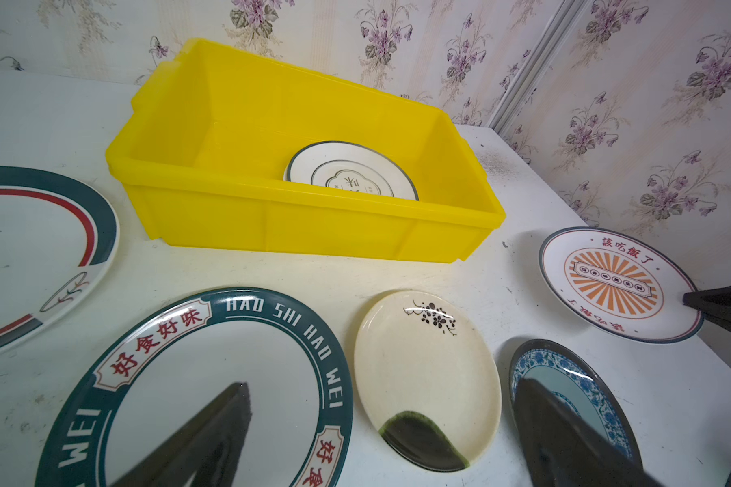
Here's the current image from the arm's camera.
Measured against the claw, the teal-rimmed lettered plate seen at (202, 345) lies left.
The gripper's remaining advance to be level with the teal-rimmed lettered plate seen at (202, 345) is 0.102 meters.
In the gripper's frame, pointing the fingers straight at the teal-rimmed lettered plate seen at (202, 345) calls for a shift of 0.144 meters to the left and 0.082 meters down.
